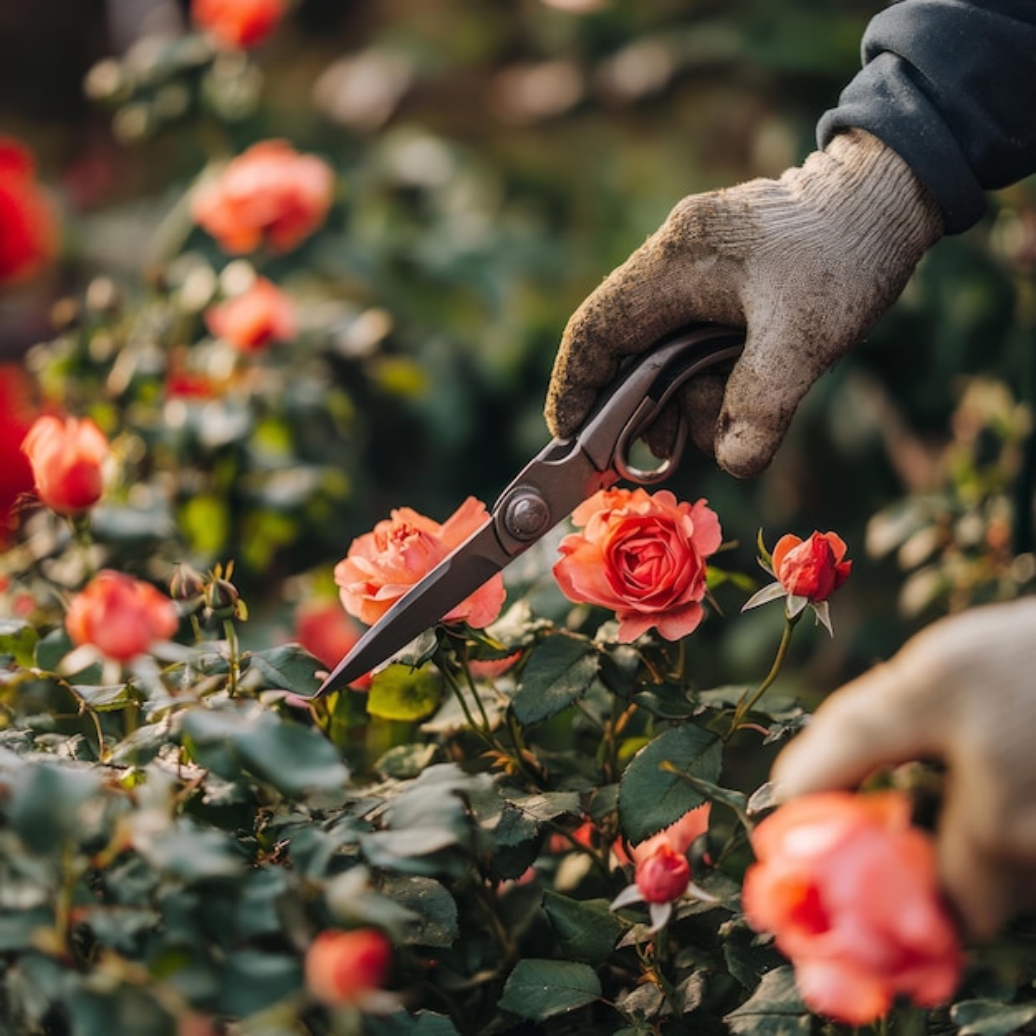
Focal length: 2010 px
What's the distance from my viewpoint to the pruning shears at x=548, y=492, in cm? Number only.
74.1
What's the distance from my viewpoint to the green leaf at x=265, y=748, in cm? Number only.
60.6
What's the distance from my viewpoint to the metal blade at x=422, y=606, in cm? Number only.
71.2
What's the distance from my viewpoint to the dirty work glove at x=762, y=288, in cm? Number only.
74.6
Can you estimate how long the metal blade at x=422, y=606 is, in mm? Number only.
86
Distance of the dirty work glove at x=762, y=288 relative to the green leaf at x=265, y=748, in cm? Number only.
26.7
